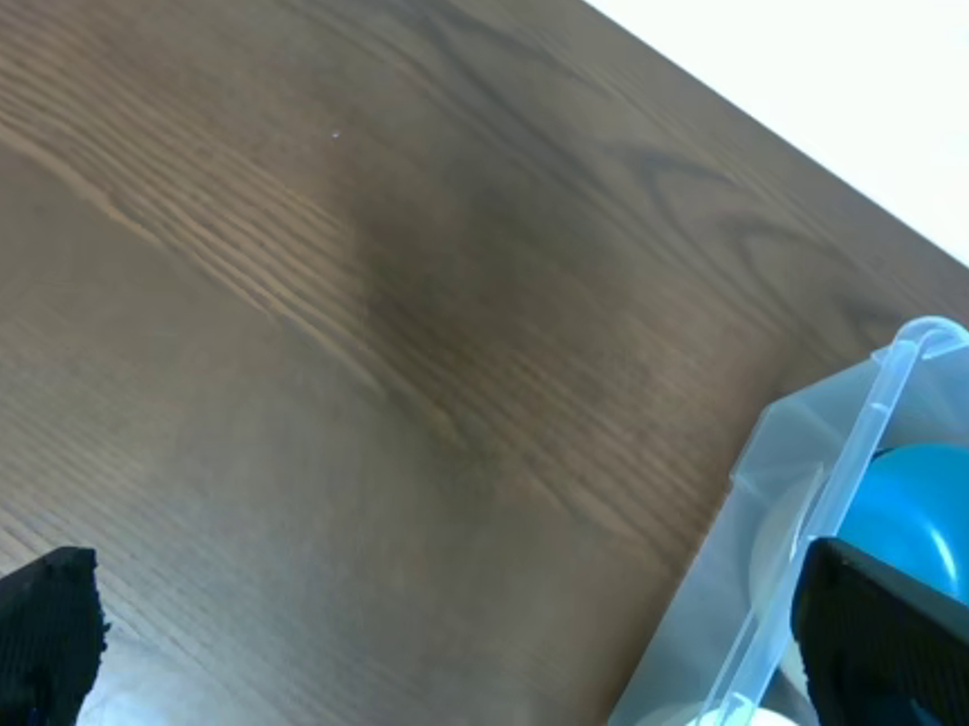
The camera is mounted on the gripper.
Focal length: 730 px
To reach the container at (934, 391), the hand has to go right.
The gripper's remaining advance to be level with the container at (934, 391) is 27.8 cm.
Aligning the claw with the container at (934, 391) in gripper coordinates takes 28.2 cm to the right and 14.1 cm down.
